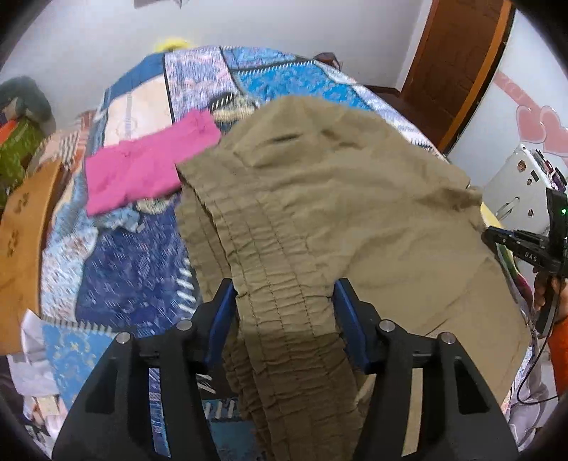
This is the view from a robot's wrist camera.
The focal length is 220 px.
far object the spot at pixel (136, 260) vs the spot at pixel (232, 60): the spot at pixel (232, 60)
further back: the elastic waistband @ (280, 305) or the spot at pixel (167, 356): the elastic waistband @ (280, 305)
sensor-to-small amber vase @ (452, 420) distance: no small amber vase in view
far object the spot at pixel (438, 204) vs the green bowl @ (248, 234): can't see any green bowl
